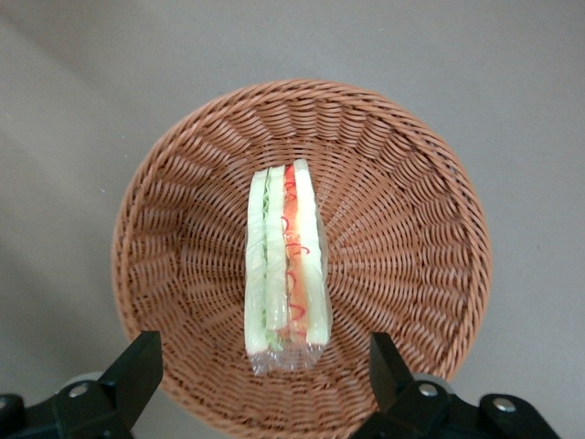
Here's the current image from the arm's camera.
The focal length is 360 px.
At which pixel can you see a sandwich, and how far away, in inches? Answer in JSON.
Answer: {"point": [284, 265], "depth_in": 8.6}
